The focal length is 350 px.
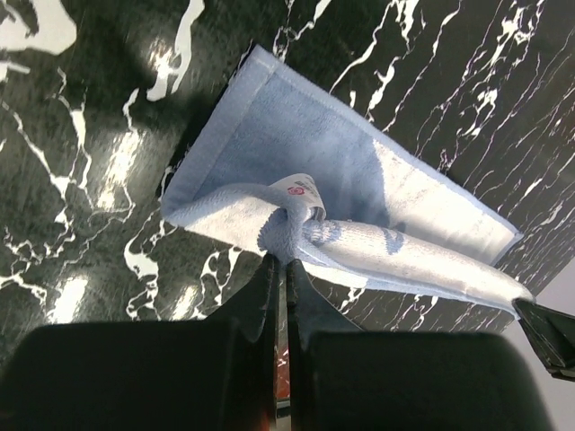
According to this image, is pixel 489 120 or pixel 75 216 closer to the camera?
pixel 75 216

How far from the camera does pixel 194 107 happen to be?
180 millimetres

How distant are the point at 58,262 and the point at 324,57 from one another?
18.9 cm

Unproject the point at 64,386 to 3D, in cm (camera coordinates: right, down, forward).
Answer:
(-2.0, 1.5, 3.1)

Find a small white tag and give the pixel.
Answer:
[301, 188]

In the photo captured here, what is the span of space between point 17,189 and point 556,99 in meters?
0.433

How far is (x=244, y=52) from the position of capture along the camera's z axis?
176 mm

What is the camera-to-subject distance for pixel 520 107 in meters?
0.314

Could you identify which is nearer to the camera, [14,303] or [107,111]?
[107,111]

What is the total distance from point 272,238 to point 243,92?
88 mm

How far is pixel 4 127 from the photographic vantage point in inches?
5.81

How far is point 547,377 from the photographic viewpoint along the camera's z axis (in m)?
0.712

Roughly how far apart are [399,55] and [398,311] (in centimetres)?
31.4

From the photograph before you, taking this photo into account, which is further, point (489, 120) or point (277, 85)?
point (489, 120)

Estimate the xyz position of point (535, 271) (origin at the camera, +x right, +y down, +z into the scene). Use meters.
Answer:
(0.433, 0.093, 0.609)

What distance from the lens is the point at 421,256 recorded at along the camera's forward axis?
0.266m

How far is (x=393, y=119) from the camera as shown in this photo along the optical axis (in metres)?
0.250

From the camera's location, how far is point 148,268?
0.224 m
